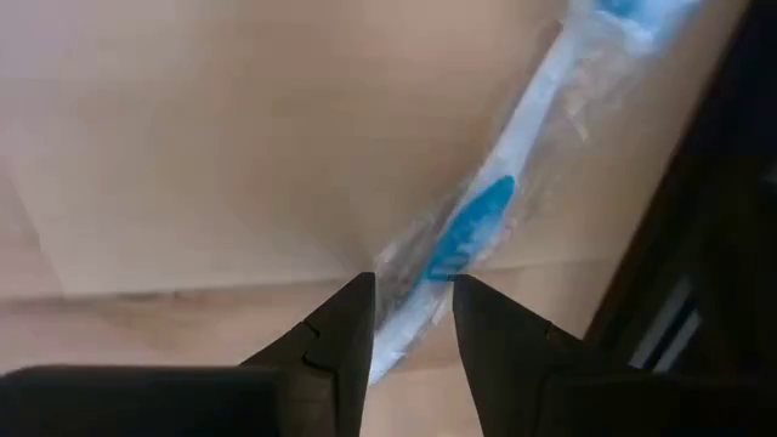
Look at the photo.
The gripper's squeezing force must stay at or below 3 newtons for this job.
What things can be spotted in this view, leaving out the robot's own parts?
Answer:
Blue-and-white toothbrush, tan surface, dark striped item
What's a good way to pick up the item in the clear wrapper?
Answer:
Grip it gently around the middle of the handle so the loose plastic doesn't slip or tear.
how far till the fingertips are even with the wrapped toothbrush located at 486,219
Answer in cm. Reply in plain English.
Answer:
Still 0.7 centimetres.
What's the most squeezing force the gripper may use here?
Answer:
It may use at most 3 newtons.
Up or down in my own frame, to aim at the wrapped toothbrush located at 486,219? Reply in plain English.
Answer:
Go up.
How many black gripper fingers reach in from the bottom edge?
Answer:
Two
